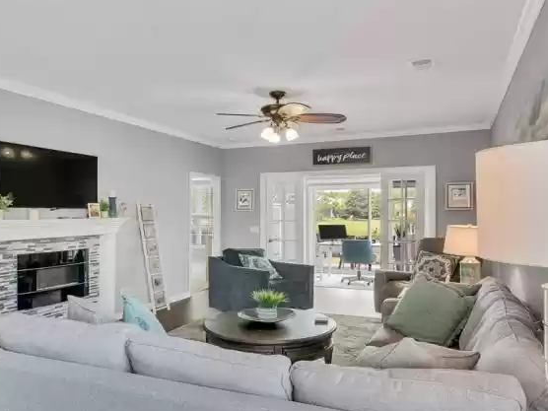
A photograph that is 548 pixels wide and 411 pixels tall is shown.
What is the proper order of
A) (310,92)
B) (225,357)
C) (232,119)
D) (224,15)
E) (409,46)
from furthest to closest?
1. (232,119)
2. (310,92)
3. (409,46)
4. (224,15)
5. (225,357)

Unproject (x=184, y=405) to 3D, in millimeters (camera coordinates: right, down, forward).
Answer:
(-317, 709, 1666)

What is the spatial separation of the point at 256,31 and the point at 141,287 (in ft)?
13.3

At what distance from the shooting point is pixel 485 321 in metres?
2.57

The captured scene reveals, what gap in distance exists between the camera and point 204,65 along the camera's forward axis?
3722 mm

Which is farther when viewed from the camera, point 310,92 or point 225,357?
point 310,92

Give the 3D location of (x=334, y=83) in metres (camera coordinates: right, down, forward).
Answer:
(0.54, -1.11, 4.28)

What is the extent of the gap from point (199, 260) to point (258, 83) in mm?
4066

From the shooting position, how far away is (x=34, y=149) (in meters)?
4.47

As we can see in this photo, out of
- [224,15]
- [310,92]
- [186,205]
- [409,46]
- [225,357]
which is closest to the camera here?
[225,357]

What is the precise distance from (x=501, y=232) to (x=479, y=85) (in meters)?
3.80

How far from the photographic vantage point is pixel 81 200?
503 cm

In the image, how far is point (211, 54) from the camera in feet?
11.4

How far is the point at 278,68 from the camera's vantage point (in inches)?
150

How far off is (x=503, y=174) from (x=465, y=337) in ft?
6.94

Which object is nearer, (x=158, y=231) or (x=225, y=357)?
(x=225, y=357)

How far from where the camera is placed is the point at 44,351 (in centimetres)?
208

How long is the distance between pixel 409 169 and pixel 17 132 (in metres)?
5.06

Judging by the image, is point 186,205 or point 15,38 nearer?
point 15,38

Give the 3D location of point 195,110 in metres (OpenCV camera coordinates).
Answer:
(-0.91, -1.09, 5.38)

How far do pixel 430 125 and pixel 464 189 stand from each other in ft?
3.29

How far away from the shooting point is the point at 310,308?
6.03 metres

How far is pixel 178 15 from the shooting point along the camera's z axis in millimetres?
2779
